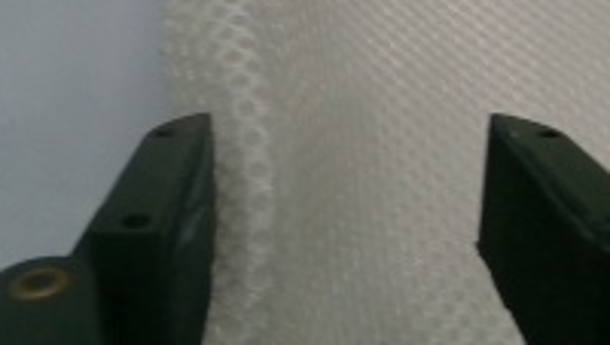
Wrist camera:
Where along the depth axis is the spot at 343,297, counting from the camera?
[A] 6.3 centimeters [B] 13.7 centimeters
B
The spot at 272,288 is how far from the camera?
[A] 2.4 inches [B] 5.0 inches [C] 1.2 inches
B
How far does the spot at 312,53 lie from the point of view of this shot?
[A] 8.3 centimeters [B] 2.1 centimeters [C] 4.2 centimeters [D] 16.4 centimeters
D
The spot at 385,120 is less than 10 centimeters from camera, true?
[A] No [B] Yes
A
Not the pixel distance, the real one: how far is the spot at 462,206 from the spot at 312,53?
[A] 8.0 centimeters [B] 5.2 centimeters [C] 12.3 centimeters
B
